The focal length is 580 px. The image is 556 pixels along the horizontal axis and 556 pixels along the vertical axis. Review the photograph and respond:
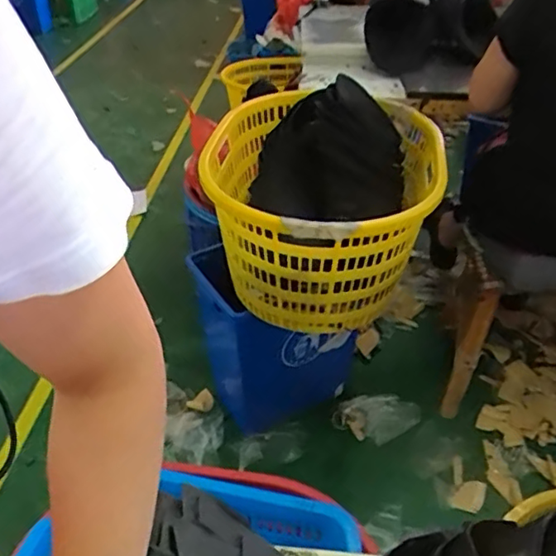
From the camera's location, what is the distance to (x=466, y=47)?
1644 mm

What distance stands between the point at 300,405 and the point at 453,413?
1.366 ft

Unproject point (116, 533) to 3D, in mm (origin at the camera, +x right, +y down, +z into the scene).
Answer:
(-99, 156, 355)

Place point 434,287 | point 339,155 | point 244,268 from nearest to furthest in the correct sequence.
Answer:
point 244,268 → point 339,155 → point 434,287

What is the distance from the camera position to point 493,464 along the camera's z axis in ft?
4.694

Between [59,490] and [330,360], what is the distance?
118.5 cm

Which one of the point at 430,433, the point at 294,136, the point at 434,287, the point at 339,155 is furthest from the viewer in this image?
the point at 434,287

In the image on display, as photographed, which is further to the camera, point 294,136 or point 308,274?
point 294,136

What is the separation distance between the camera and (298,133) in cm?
138.9

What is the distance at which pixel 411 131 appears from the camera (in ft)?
4.370

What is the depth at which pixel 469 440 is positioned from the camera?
57.99 inches

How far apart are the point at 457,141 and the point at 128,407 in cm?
251.9

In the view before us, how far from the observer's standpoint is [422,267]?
6.679 ft

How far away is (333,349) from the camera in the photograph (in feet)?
4.870

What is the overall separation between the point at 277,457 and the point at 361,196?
689 mm

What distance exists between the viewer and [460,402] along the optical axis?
1.580m

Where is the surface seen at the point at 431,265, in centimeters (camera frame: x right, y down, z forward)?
(54.1, -4.5, 205.4)

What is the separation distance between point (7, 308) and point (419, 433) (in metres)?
1.420

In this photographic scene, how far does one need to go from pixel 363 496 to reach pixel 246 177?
80.1 cm

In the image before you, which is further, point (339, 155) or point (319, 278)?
point (339, 155)

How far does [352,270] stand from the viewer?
1.042 meters

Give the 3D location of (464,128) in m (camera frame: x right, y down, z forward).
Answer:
(0.811, -0.649, 2.532)

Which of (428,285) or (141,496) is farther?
(428,285)
